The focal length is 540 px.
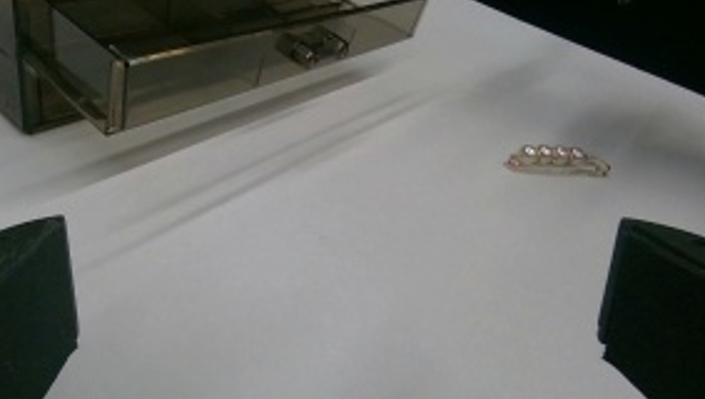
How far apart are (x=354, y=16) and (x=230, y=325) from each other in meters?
0.173

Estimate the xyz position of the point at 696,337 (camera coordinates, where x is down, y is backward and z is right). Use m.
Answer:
(0.017, -0.071, 0.042)

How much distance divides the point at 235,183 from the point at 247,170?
13 mm

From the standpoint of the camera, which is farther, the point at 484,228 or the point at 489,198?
the point at 489,198

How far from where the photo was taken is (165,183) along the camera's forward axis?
9.08 inches

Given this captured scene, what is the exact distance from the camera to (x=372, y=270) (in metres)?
0.228

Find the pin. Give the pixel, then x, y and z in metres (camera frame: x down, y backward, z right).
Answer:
(561, 163), at (-0.022, -0.352, 0.128)

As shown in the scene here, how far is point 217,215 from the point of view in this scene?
0.225m

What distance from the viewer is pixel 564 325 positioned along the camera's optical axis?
0.783ft

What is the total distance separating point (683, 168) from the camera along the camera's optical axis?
15.87 inches

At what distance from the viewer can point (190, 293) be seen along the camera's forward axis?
190 mm

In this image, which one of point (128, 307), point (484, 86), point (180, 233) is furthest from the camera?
point (484, 86)

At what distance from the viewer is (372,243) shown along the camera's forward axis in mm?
242

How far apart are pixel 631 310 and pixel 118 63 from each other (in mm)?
166

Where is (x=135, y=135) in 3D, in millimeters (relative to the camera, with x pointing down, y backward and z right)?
(-31, -250, -104)

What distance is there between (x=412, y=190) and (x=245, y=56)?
0.109 m

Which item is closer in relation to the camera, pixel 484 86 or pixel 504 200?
pixel 504 200

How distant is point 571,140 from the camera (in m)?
0.388
